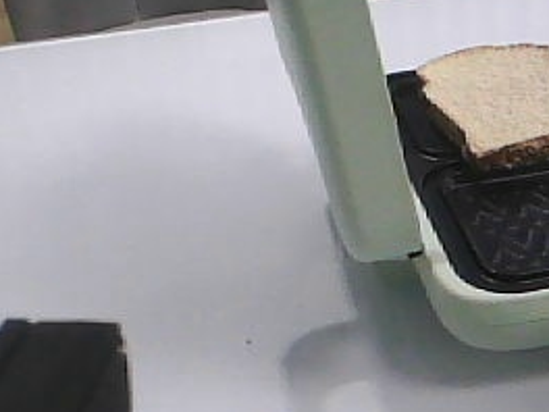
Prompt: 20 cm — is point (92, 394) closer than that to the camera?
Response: Yes.

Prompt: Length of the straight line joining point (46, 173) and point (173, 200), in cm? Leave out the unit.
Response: 10.3

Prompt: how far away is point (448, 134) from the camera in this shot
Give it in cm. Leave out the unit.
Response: 56.8

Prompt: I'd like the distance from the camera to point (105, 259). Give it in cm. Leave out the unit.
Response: 61.6

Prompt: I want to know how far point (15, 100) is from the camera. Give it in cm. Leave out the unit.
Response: 82.1

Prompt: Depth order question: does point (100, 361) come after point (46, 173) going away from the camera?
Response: No.

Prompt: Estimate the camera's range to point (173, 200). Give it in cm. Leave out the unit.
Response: 66.5

